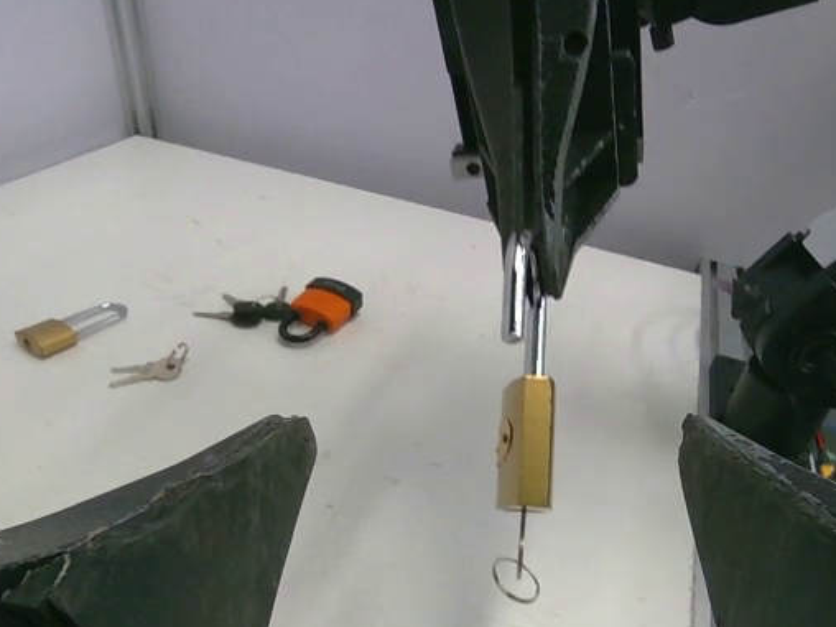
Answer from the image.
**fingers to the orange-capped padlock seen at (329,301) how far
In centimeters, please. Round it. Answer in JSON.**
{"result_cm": 39}

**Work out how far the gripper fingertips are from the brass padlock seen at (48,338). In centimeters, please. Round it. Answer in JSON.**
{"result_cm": 43}

